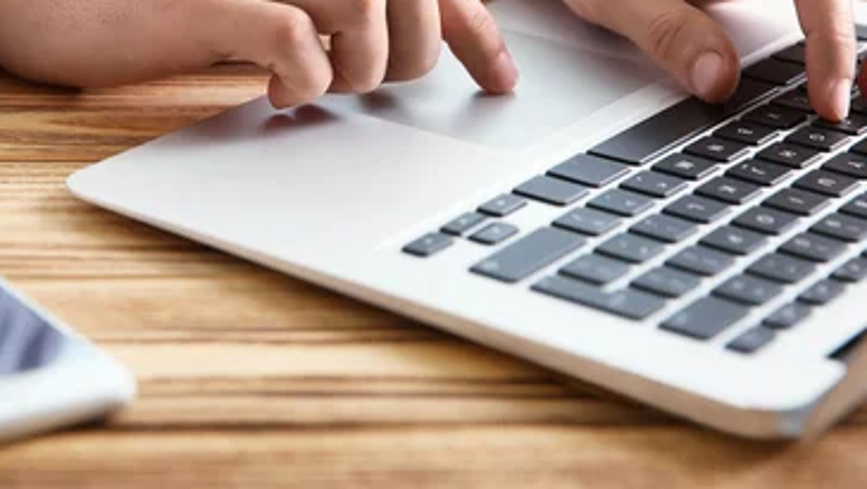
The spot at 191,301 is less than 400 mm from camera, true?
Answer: No.
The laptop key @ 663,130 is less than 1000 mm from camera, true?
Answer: Yes.
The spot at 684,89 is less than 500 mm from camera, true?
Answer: No.
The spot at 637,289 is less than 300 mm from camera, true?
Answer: No.
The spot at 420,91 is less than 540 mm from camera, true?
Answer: No.
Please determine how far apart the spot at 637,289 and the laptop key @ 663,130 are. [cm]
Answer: Approx. 14.0 cm.
